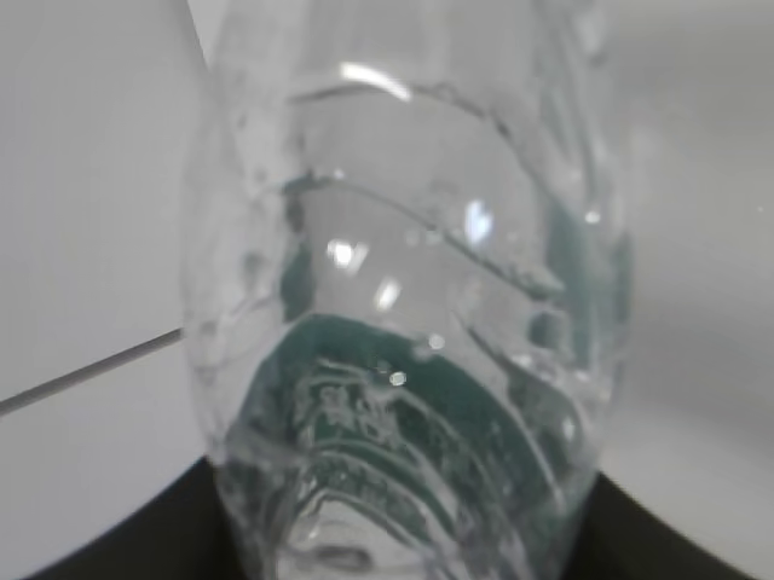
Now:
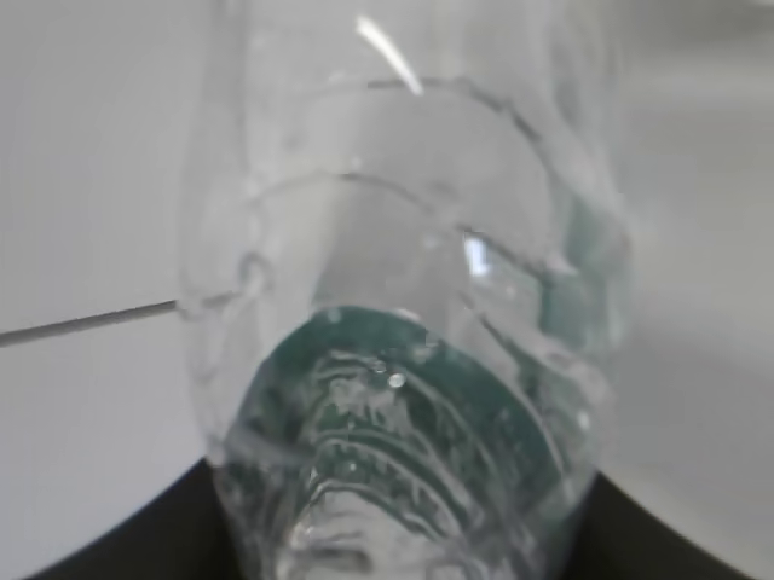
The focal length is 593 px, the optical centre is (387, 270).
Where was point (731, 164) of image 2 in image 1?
[731, 69]
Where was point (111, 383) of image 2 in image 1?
[151, 423]
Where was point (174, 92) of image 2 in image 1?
[155, 123]
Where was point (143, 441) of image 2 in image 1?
hidden
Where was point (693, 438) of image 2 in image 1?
[749, 373]
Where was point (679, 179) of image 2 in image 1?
[678, 98]
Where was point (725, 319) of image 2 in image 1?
[758, 239]
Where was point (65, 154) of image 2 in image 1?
[59, 205]
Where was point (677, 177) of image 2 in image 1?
[676, 95]
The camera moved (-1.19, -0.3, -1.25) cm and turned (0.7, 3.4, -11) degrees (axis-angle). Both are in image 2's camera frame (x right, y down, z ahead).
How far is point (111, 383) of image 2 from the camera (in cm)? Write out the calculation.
Same point in image 1: (151, 423)
Lens distortion: small
Without the rotation = (151, 423) rotated by (-0.7, -3.4, 11) degrees = (82, 382)
Shift in x = 82 − 111 = -29 px
Pixels from centre = 82 − 387 = -305 px
Depth = (focal length × move right − pixels from centre × move ahead) / shift = (593 × (-1.19) − (-305) × (-1.25)) / (-29) = (-705.67 − 381.25) / (-29) = -1086.92 / (-29) = 37.5 cm
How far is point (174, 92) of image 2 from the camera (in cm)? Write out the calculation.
Same point in image 1: (155, 123)
Lens distortion: small
Without the rotation = (155, 123) rotated by (-0.7, -3.4, 11) degrees = (147, 81)
Shift in x = 147 − 174 = -27 px
Pixels from centre = 147 − 387 = -240 px
Depth = (focal length × move right − pixels from centre × move ahead) / shift = (593 × (-1.19) − (-240) × (-1.25)) / (-27) = (-705.67 − 300) / (-27) = -1005.67 / (-27) = 37.2 cm
